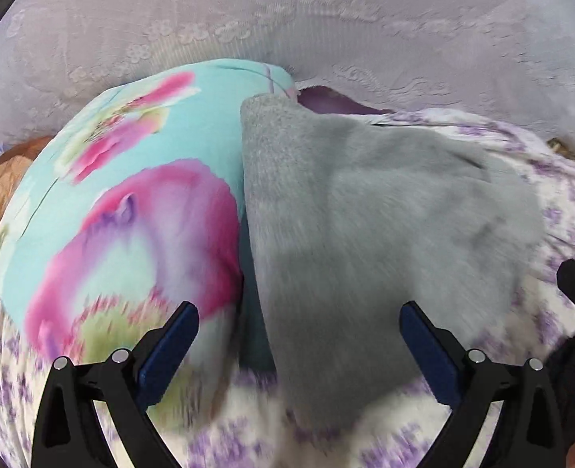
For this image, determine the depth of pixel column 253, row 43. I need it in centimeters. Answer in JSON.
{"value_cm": 24.4}
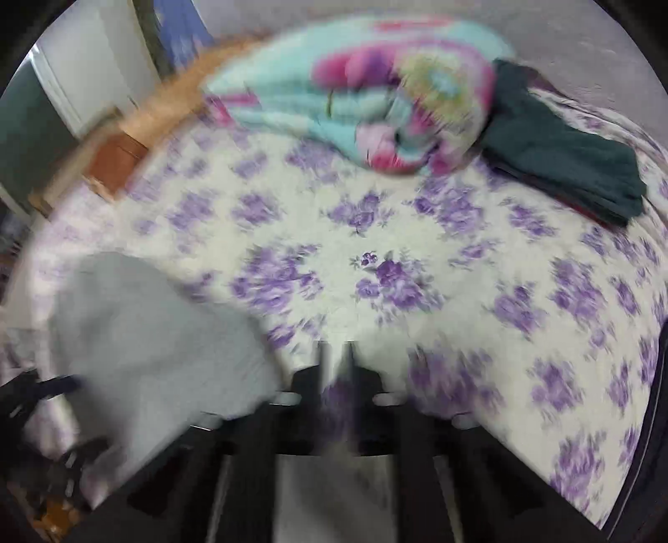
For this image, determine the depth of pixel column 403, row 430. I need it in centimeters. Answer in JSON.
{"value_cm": 6.8}
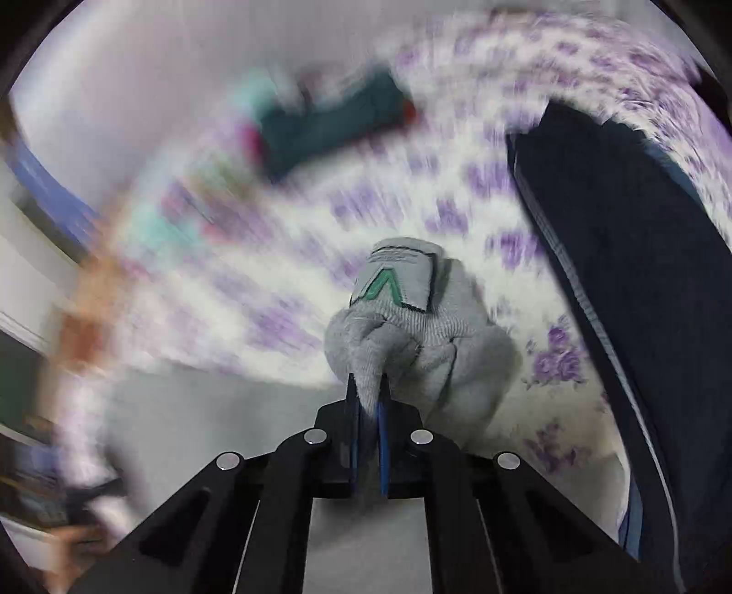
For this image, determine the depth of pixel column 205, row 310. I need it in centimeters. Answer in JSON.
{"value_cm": 34.4}
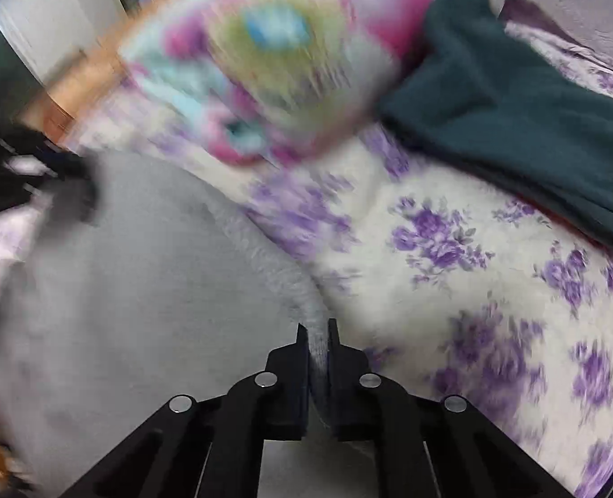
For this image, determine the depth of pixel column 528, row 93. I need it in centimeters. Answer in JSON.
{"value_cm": 14.0}
